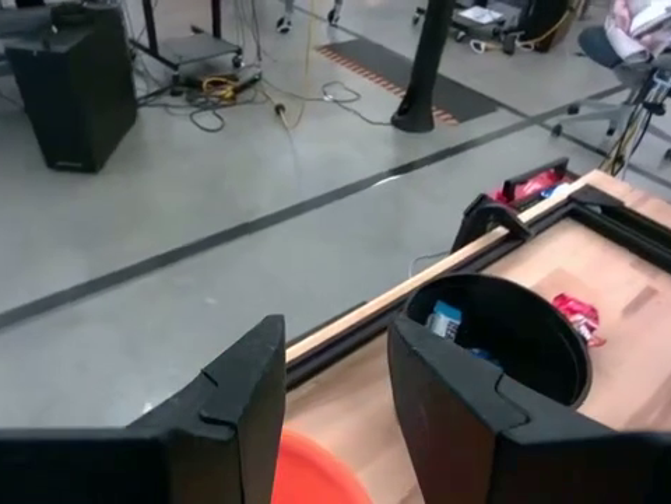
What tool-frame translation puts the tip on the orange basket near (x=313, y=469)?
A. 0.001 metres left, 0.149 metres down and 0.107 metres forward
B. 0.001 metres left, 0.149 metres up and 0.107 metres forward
A
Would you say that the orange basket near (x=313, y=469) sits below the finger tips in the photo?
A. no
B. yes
B
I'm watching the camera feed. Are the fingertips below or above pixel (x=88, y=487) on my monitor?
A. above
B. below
A
